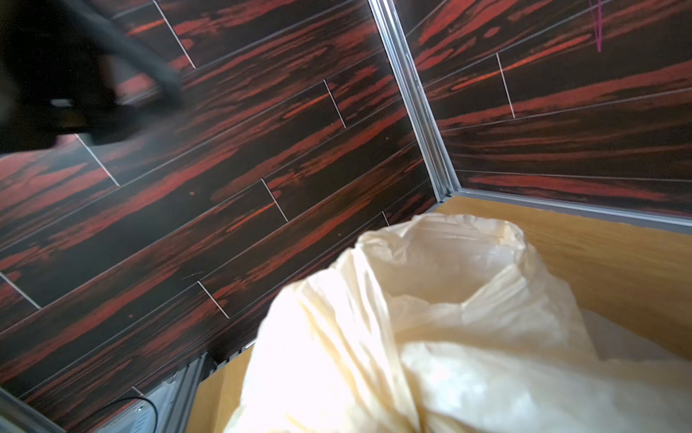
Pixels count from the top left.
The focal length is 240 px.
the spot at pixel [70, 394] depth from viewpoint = 50.4cm
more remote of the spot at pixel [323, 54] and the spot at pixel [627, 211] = The spot at pixel [323, 54]
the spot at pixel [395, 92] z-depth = 62.5cm
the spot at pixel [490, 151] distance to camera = 53.7cm
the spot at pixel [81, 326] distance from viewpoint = 49.1cm
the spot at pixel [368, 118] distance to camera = 61.3cm
